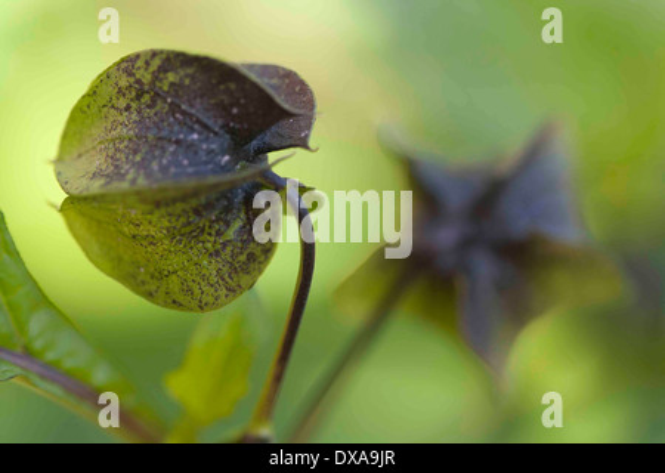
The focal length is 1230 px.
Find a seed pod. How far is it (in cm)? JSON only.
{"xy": [179, 172], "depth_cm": 11.7}
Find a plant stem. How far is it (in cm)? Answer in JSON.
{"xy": [293, 317], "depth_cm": 12.5}
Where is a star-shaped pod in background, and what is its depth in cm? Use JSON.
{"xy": [488, 247], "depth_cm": 17.1}
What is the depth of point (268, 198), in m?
0.121
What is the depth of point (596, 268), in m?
0.170
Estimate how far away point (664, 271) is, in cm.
20.8
